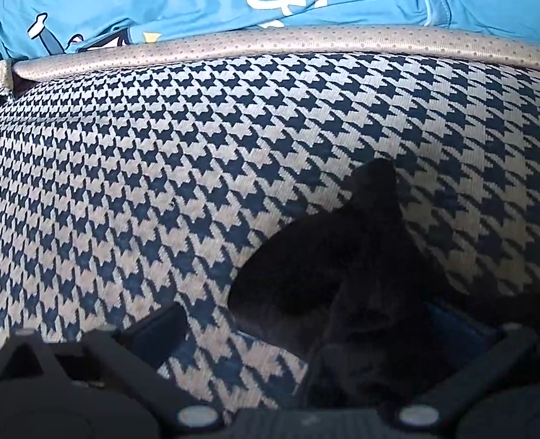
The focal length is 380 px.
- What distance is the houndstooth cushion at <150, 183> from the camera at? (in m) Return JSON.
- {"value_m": 0.243}
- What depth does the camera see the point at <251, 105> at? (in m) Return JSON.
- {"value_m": 0.263}
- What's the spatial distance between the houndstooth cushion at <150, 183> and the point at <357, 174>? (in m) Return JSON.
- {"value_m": 0.136}
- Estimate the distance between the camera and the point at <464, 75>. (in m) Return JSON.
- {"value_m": 0.229}
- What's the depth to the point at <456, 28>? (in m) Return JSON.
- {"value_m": 0.253}
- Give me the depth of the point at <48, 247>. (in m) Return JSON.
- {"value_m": 0.235}
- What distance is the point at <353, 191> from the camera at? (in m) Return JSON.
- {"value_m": 0.190}
